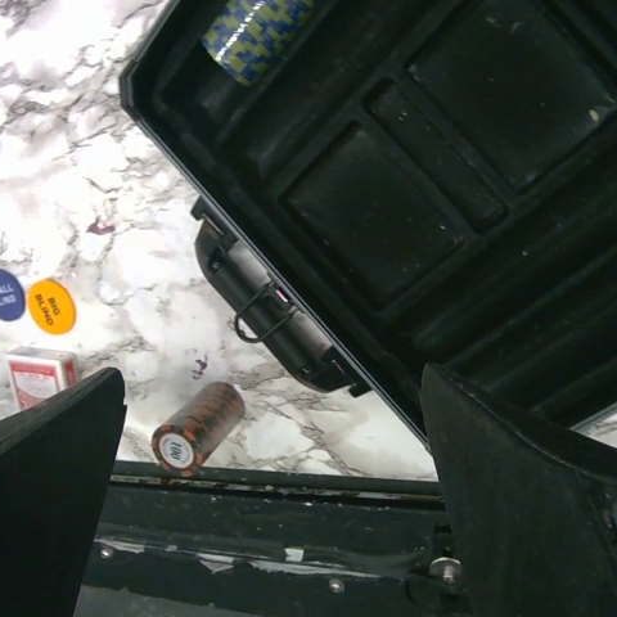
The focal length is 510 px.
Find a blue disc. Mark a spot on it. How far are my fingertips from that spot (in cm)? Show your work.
Where the fingertips would meet: pixel (272, 378), depth ≈ 14.9 cm
Blue disc: pixel (3, 295), depth ≈ 44.4 cm
Ahead = object depth - fingertip depth = 44.4 - 14.9 = 29.5 cm
Right of the fingertips ≈ -25.1 cm
Down from the fingertips ≈ -3.5 cm
Total distance = √(ahead² + right² + down²) = √(29.5² + (-25.1)² + (-3.5)²) = 38.9 cm
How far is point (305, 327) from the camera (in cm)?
34.6
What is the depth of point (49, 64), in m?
0.365
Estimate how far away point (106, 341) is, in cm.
42.4
